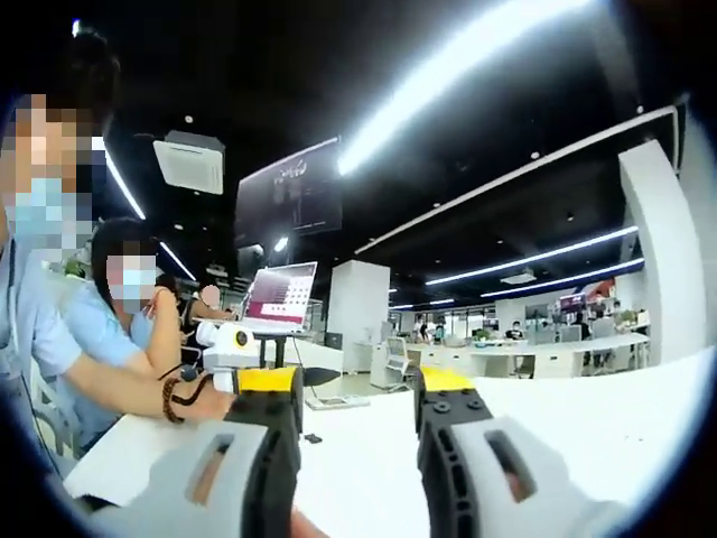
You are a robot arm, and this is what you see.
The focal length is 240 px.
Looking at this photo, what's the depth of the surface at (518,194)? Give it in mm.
Estimated at 2588 mm.
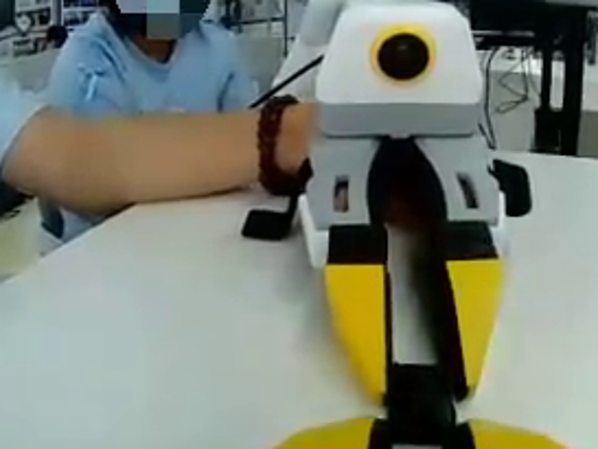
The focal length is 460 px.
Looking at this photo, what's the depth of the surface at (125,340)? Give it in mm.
Estimated at 191 mm.
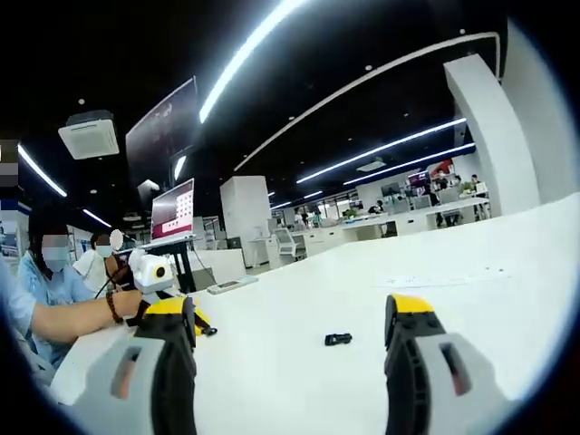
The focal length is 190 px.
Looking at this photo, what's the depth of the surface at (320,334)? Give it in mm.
Estimated at 215 mm.
